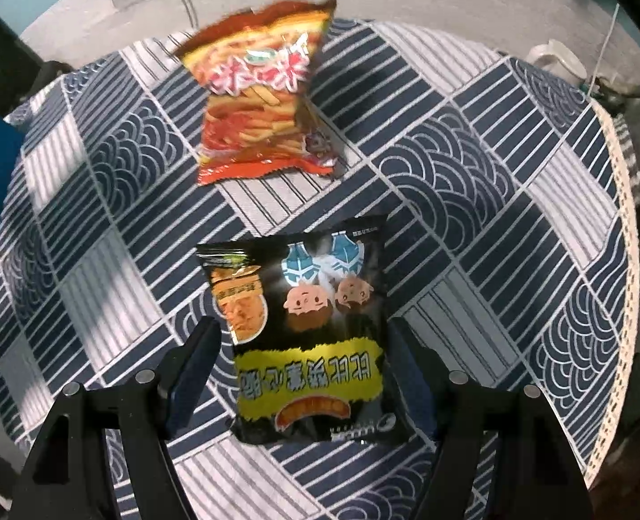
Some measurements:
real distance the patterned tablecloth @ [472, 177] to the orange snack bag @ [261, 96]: 122 mm
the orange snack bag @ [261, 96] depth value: 95 mm
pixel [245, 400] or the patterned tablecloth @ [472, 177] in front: Pixel [245, 400]
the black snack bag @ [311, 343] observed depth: 106 mm
